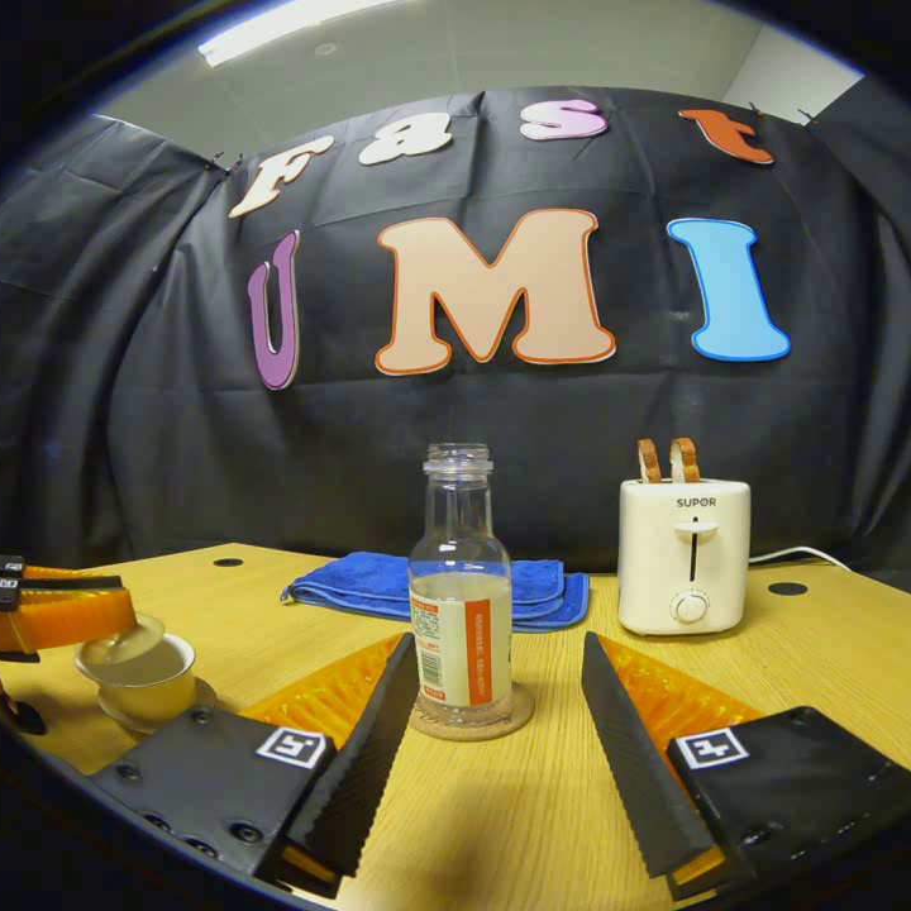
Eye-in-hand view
the bottle physical width (cm) = 5.8
the bottle z distance from camera (cm) = 21.1
